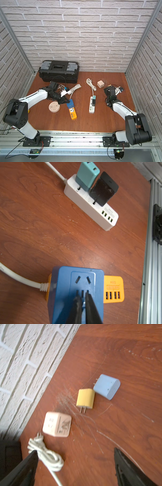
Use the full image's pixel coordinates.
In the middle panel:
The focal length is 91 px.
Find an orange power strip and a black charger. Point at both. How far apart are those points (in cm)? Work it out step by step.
Orange power strip: pixel (113, 284), depth ≈ 19.0 cm
Black charger: pixel (103, 188), depth ≈ 19.9 cm
Gap in the image plane ≈ 19.4 cm
Depth gap = 19.9 - 19.0 = 0.9 cm
Straight-line distance = sqrt(gap in the image plane^2 + depth gap^2) = sqrt(19.4^2 + 0.9^2) = 19.4 cm
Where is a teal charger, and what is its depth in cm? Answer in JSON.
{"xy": [86, 174], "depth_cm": 19.6}
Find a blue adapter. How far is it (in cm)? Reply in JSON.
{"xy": [64, 288], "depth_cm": 8.5}
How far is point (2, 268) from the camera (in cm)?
14.1
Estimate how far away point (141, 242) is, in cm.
31.8
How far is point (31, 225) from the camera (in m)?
0.176
